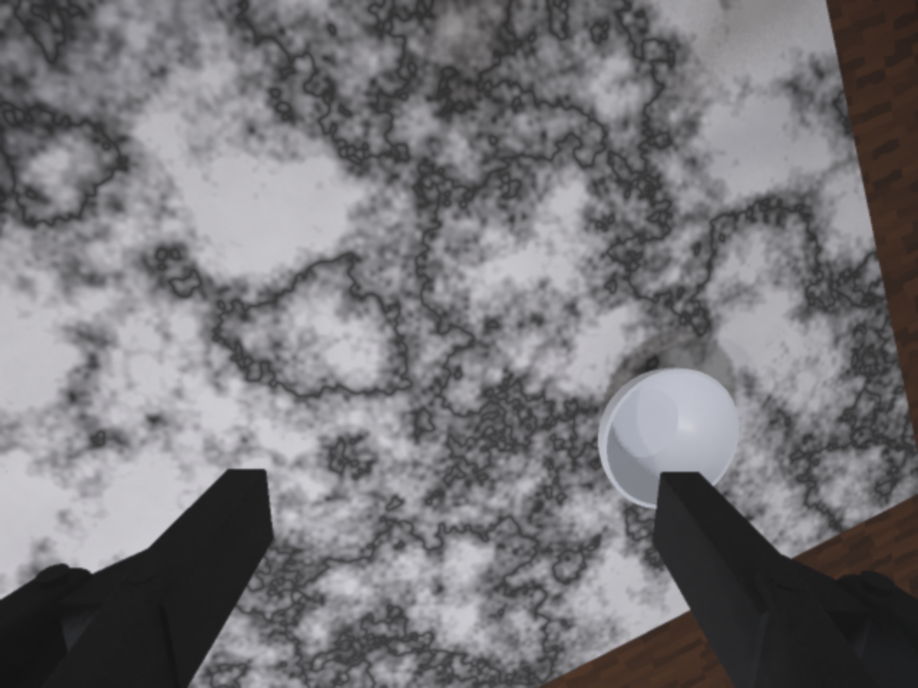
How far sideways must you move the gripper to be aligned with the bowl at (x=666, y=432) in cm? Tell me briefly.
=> Best guess: 16.2 centimetres to the right.
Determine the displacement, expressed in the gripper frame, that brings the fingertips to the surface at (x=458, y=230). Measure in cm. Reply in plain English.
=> To get to the surface at (x=458, y=230): 0.4 centimetres to the left, 5.5 centimetres up and 25.0 centimetres forward.
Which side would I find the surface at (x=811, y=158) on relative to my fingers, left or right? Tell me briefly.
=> Easy: right.
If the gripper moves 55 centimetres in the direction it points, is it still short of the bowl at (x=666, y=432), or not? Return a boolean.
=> False
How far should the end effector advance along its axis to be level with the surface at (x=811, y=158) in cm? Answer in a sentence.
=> It's 30.1 centimetres.
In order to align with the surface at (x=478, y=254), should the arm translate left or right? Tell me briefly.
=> Hmm, right.
